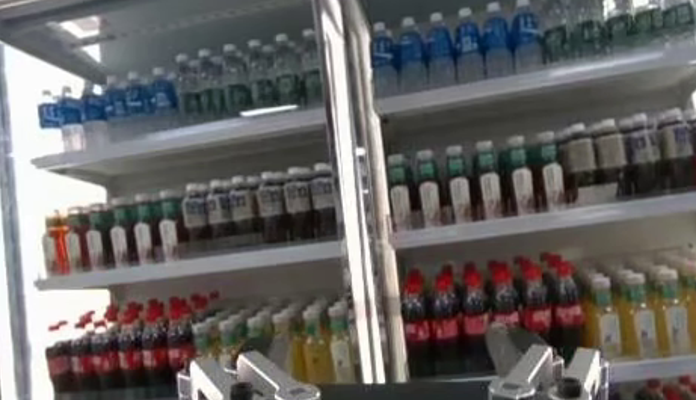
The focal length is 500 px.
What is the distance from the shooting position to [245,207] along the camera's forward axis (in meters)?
1.318

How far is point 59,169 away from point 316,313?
910mm

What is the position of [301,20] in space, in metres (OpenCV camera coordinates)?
(-0.136, -0.533, 1.538)

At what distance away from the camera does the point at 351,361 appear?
1.176 metres

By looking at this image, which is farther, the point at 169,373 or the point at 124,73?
the point at 124,73

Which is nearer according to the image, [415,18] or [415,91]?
[415,91]

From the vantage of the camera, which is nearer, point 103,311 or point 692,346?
point 692,346

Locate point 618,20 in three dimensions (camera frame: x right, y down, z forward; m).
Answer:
(0.654, -0.433, 1.196)

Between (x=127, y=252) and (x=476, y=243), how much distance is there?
3.191 feet

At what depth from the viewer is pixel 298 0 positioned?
4.878ft

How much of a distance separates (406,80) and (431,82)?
64 mm

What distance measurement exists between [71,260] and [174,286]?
0.333 metres

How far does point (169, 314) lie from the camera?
4.348ft

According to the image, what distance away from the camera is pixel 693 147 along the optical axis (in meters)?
1.106

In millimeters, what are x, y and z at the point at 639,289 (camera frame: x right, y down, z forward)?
(647, 197, 1061)

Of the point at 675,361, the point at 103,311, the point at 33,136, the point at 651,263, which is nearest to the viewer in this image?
the point at 675,361

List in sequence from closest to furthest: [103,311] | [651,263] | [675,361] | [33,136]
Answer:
[675,361] → [651,263] → [103,311] → [33,136]

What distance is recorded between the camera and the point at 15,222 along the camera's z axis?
2158mm

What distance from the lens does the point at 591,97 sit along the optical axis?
1356 millimetres

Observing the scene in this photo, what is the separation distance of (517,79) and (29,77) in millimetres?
2020

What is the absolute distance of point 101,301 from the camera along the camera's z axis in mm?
1753

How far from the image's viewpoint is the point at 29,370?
2.071m

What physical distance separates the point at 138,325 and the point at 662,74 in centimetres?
149.2
